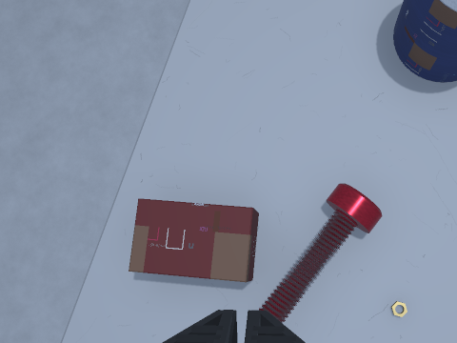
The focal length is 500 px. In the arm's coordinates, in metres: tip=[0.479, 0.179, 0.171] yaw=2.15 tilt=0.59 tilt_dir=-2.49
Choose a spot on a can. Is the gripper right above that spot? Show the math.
Can: pixel (453, 34)
Going straight down, the gripper lands at: (288, 284)
Offset right in the image ≈ 0.104 m
Offset up in the image ≈ 0.153 m
Image right, in the arm's axes = (cos(yaw), sin(yaw)) = (cos(2.15), sin(2.15)) = (-0.547, 0.837)
Image up, in the arm's axes = (-sin(yaw), cos(yaw)) = (-0.837, -0.547)
Move = offset right · image right + offset up · image up = 0.104 · (-0.547, 0.837) + 0.153 · (-0.837, -0.547) = (-0.185, 0.003) m
New position = tip + move = (0.479, 0.179) + (-0.185, 0.003) = (0.294, 0.182) m
Distance to move = √((-0.185)² + 0.003²) = 0.185 m
Lined up (within 0.02 m)? 0.185 ≥ 0.02, so no
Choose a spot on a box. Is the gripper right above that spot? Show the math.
Box: pixel (194, 240)
Going straight down, the gripper lands at: (288, 284)
Offset right in the image ≈ -0.062 m
Offset up in the image ≈ 0.029 m
Image right, in the arm's axes = (cos(yaw), sin(yaw)) = (cos(2.15), sin(2.15)) = (-0.547, 0.837)
Image up, in the arm's axes = (-sin(yaw), cos(yaw)) = (-0.837, -0.547)
Move = offset right · image right + offset up · image up = -0.062 · (-0.547, 0.837) + 0.029 · (-0.837, -0.547) = (0.010, -0.068) m
New position = tip + move = (0.479, 0.179) + (0.010, -0.068) = (0.489, 0.111) m
Distance to move = √(0.010² + (-0.068)²) = 0.069 m
Lined up (within 0.02 m)? 0.069 ≥ 0.02, so no
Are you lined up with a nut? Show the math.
Nut: pixel (404, 309)
Going straight down, the gripper lands at: (288, 284)
Offset right in the image ≈ 0.081 m
Offset up in the image ≈ -0.017 m
Image right, in the arm's axes = (cos(yaw), sin(yaw)) = (cos(2.15), sin(2.15)) = (-0.547, 0.837)
Image up, in the arm's axes = (-sin(yaw), cos(yaw)) = (-0.837, -0.547)
Move = offset right · image right + offset up · image up = 0.081 · (-0.547, 0.837) + (-0.017) · (-0.837, -0.547) = (-0.030, 0.077) m
New position = tip + move = (0.479, 0.179) + (-0.030, 0.077) = (0.449, 0.256) m
Distance to move = √((-0.030)² + 0.077²) = 0.083 m
Lined up (within 0.02 m)? 0.083 ≥ 0.02, so no
